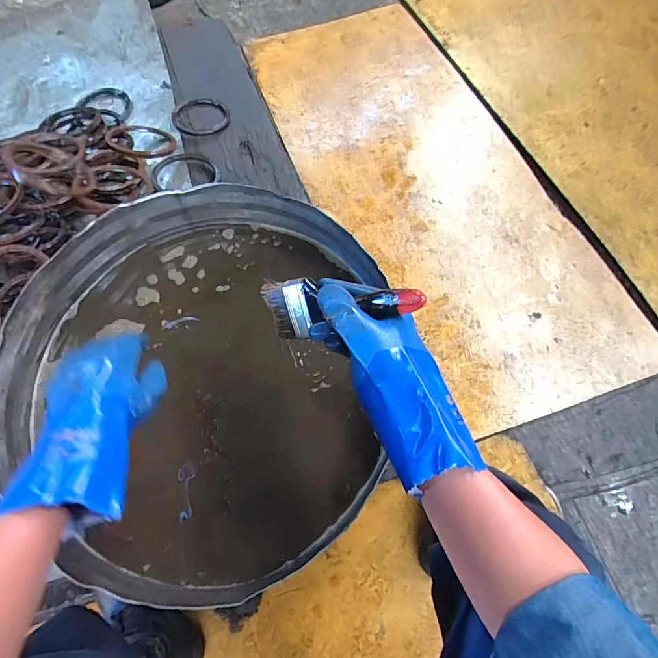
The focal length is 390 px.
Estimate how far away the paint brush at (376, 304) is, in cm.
40.7
